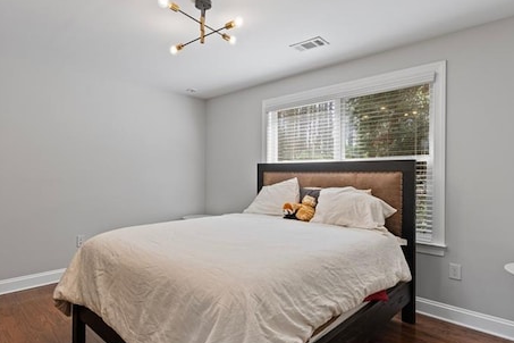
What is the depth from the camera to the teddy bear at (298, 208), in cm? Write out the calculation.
Edges: (282, 208), (315, 208)
Physical size parallel to the image plane ≈ 31.7 cm
Size in pixels = 315 - 282 = 33 px
Focal length ≈ 330 px
Depth = focal length × physical size / size in pixels = 330 × 31.7 / 33 = 317.0 cm
